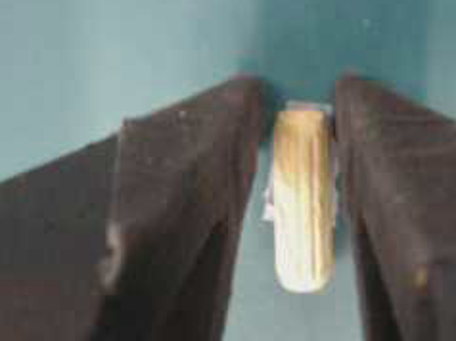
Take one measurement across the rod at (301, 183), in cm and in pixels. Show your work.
Actual size ≈ 2.9 cm
Edge pixels: (301, 102), (301, 294)
Apparent size = 294 - 102 = 192 px
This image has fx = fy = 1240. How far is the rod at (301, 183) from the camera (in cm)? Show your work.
Depth = focal length × actual size / apparent size = 1240 × 2.9 / 192 = 18.7 cm
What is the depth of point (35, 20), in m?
0.186
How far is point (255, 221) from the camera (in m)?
0.192
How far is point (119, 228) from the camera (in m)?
0.098
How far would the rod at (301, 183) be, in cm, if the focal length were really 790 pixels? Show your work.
Depth = focal length × actual size / apparent size = 790 × 2.9 / 192 = 11.9 cm
